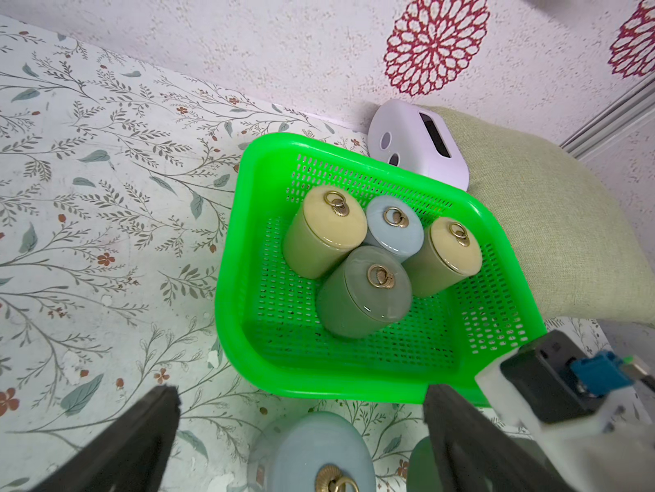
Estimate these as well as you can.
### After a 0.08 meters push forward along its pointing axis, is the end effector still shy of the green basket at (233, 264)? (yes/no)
Yes

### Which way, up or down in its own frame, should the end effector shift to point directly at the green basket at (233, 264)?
Down

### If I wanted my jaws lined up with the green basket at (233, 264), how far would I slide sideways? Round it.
0.06 meters left

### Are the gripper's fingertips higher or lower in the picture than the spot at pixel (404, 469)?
Higher

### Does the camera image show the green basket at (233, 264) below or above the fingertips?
Above

